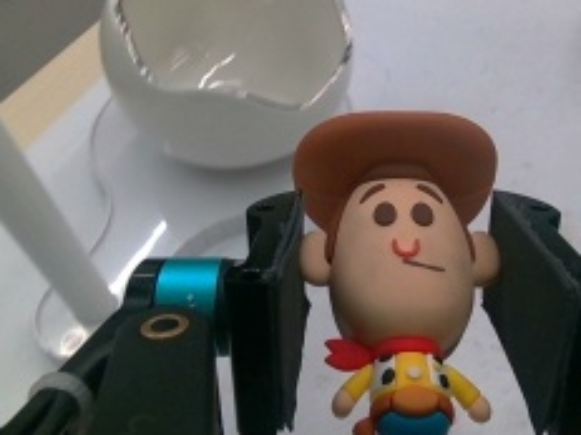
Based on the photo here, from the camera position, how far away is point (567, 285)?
76 mm

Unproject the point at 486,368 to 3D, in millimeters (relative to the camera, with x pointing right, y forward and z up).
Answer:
(93, 247, -71)

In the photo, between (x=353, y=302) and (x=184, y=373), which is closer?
(x=184, y=373)

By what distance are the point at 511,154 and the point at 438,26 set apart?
154 millimetres

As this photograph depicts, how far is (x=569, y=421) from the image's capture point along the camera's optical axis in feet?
0.263

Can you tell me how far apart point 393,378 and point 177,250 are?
223mm

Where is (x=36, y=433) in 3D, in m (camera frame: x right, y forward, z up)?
(-0.029, 0.066, -0.025)

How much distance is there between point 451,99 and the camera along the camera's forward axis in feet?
1.239

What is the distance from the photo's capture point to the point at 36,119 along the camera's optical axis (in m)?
0.418

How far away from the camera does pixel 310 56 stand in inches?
12.94

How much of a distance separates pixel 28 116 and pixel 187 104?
215mm

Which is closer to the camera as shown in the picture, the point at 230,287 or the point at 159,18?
the point at 230,287

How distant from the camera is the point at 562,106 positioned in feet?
1.196

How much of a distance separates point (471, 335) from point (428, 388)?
0.198m

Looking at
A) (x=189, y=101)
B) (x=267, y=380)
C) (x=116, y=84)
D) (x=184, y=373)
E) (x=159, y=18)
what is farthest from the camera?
(x=159, y=18)

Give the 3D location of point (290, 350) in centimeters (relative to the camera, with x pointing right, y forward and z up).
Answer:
(0.0, 9.1, -2.2)

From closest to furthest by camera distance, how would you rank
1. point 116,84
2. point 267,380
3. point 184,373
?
point 184,373
point 267,380
point 116,84

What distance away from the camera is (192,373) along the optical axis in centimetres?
6.4

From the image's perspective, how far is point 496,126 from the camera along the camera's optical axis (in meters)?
0.355

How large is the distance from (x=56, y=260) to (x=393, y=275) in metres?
0.185

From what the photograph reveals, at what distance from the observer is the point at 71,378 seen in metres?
0.074

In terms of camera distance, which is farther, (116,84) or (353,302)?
(116,84)

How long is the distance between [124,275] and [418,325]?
22.1 cm
